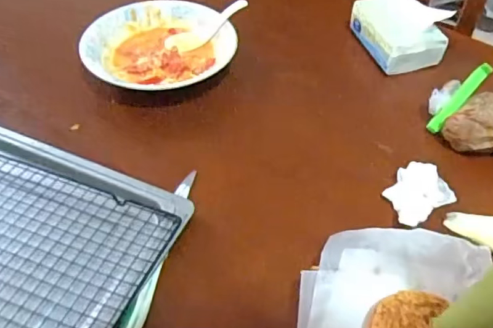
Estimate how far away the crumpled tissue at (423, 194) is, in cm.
53.3
